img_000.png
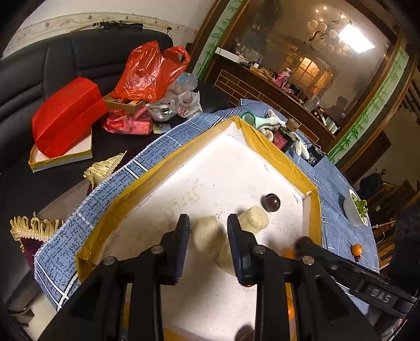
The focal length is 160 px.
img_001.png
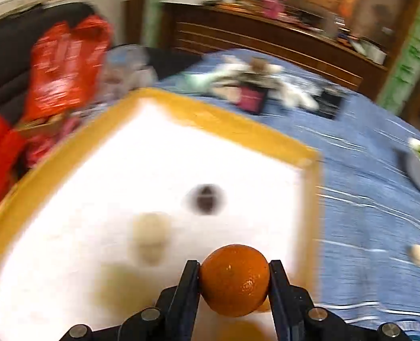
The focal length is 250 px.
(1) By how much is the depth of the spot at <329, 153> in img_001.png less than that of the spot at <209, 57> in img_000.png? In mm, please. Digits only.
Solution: 868
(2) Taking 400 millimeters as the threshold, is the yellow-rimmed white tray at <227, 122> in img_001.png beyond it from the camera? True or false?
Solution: false
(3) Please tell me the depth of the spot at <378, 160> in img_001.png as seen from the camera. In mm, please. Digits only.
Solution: 357
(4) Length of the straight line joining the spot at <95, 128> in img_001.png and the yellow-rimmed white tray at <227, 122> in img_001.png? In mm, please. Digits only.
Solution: 146
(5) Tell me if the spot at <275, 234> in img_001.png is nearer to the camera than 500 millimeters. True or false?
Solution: true
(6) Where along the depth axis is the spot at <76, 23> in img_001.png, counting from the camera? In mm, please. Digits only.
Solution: 613
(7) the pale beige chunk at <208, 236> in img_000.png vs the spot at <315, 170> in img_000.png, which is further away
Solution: spot at <315, 170> in img_000.png
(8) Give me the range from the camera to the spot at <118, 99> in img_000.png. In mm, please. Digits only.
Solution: 556
